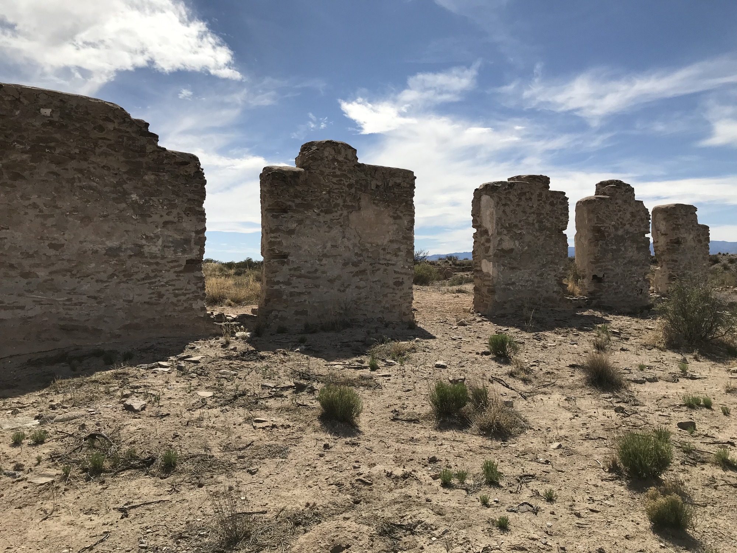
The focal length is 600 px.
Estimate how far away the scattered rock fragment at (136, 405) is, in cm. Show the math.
Edge pixels: (123, 402), (145, 407)
Real span ≈ 21.2 cm
Apparent span = √((145 - 123)² + (407 - 402)²) = 23 px
Depth = focal length · real span / apparent span = 600 · 21.2 / 23 = 553.0 cm
